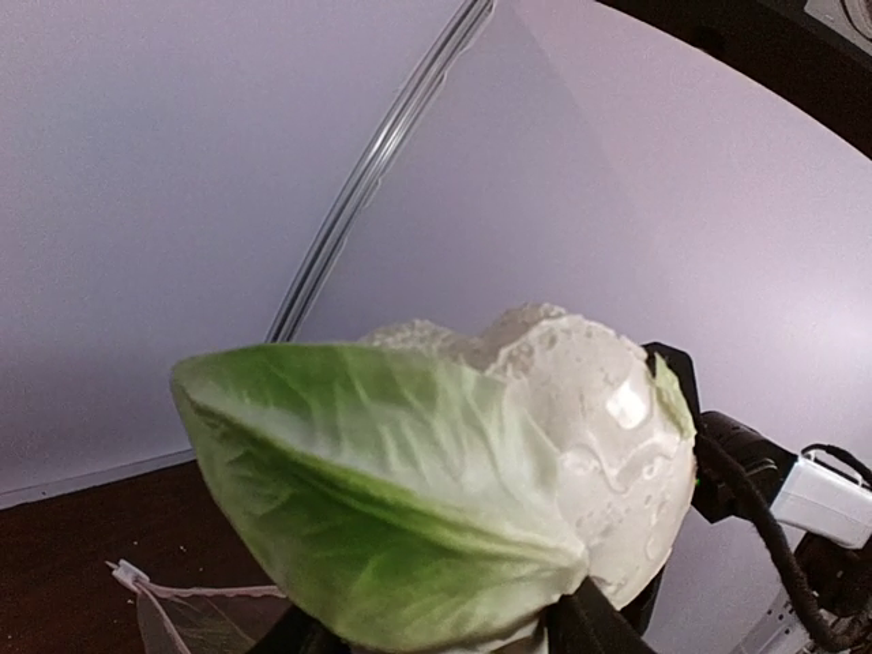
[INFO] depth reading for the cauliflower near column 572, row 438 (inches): 3.3
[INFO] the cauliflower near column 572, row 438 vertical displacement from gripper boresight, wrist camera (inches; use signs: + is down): -1.4
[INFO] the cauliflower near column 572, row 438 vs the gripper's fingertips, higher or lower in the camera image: higher
